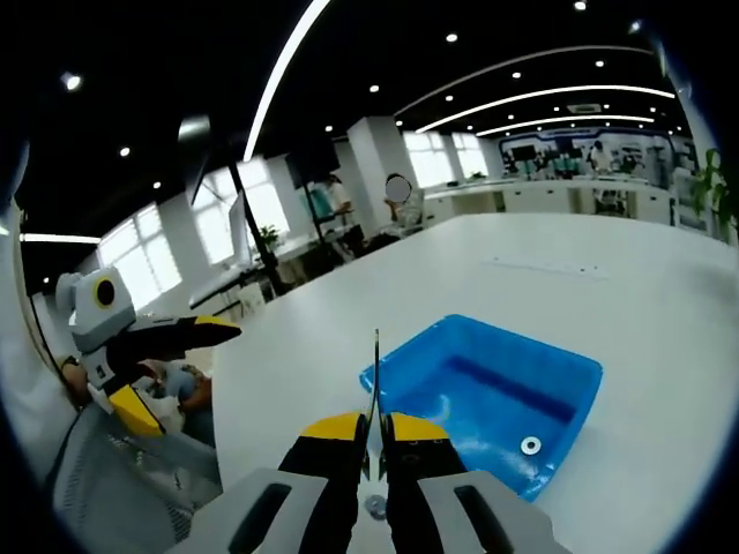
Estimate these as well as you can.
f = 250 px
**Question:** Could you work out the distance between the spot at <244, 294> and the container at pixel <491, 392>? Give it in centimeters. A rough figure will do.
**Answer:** The estimated distance from the container at pixel <491, 392> to the spot at <244, 294> is 59 centimeters.

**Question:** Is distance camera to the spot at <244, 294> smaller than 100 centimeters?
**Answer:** Yep.

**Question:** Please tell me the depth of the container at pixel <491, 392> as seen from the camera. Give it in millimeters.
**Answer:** The distance from the camera to the container at pixel <491, 392> is 193 millimeters.

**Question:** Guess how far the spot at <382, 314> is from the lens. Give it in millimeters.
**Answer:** The camera sees the spot at <382, 314> at a depth of 408 millimeters.

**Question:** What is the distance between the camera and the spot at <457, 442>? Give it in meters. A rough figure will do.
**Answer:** The camera is separated from the spot at <457, 442> by 0.16 meters.

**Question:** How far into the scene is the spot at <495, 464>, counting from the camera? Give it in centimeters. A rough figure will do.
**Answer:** Measured from the camera, the spot at <495, 464> is 13 centimeters away.

